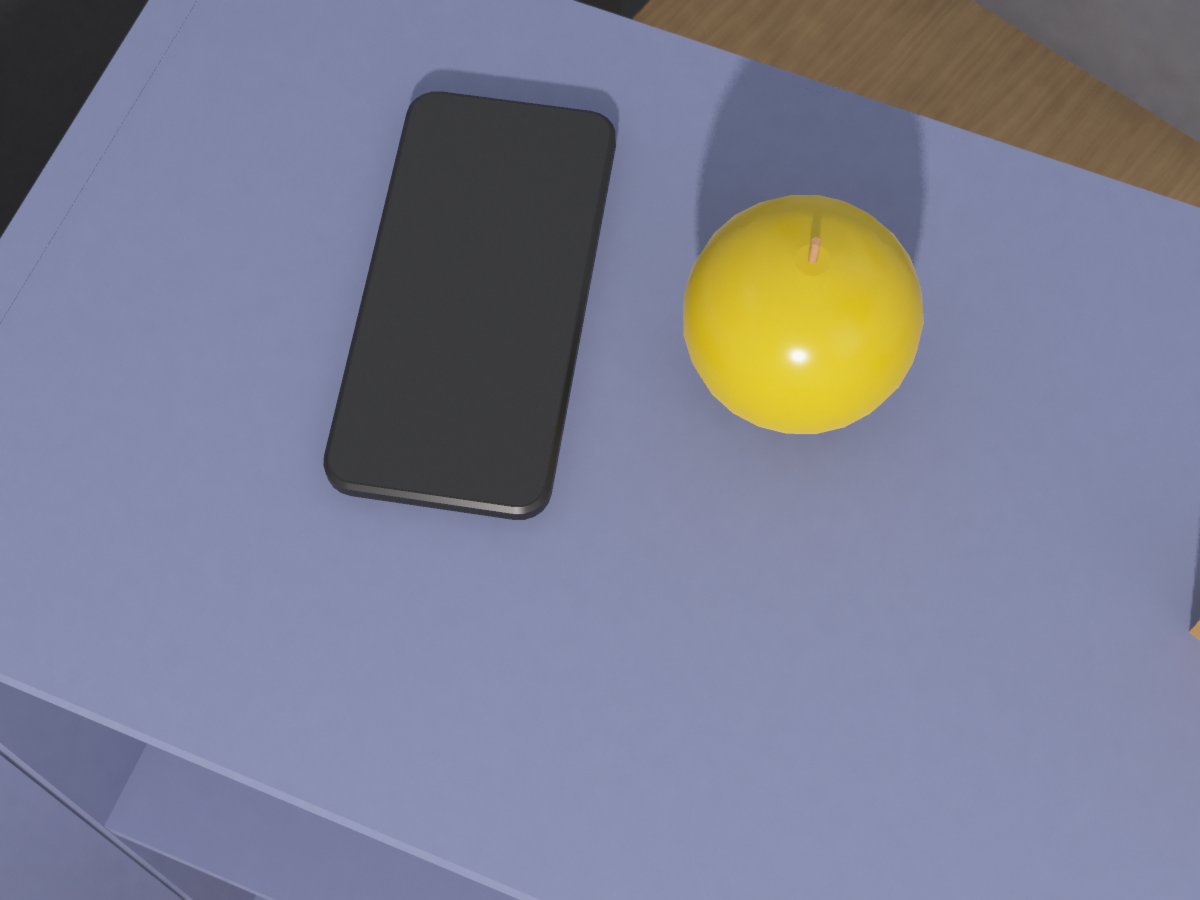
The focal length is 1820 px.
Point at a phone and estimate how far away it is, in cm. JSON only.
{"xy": [473, 307], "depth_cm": 55.9}
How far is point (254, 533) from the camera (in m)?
0.539
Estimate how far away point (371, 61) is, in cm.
60.6
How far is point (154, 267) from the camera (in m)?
0.575
